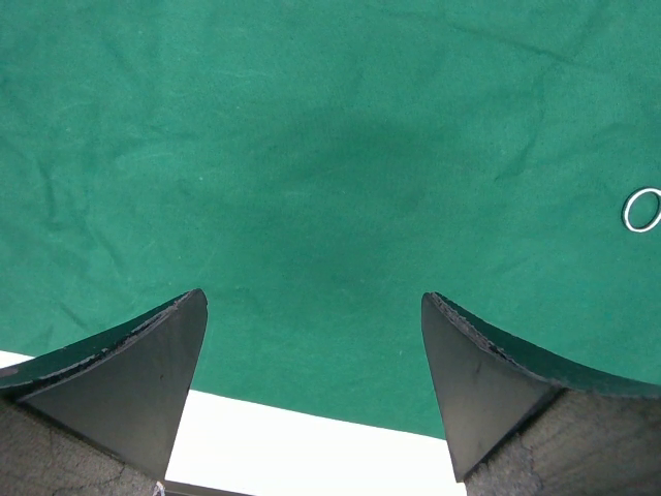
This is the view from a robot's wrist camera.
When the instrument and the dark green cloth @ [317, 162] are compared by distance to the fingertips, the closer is the dark green cloth.
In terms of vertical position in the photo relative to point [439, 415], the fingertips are further up.
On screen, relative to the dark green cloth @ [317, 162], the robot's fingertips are lower.
